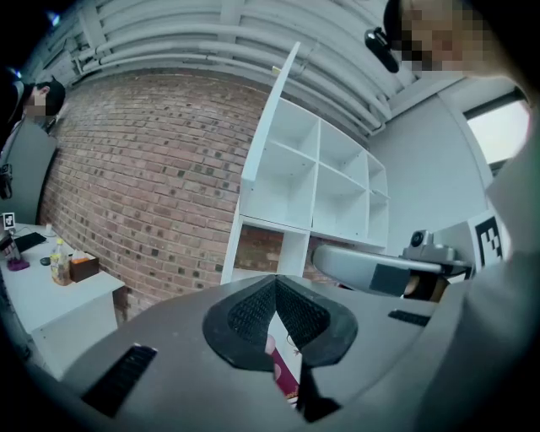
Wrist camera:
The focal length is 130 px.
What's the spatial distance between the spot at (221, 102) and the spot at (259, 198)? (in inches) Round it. 33 inches or so.
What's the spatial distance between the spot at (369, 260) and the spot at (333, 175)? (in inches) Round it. 26 inches or so.
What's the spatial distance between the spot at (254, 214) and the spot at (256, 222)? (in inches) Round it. 1 inch or so.
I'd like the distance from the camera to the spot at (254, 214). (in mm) It's 426 millimeters away.
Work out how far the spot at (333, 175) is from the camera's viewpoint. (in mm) 623 millimeters, roughly.
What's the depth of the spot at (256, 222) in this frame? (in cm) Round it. Roughly 43 centimeters.
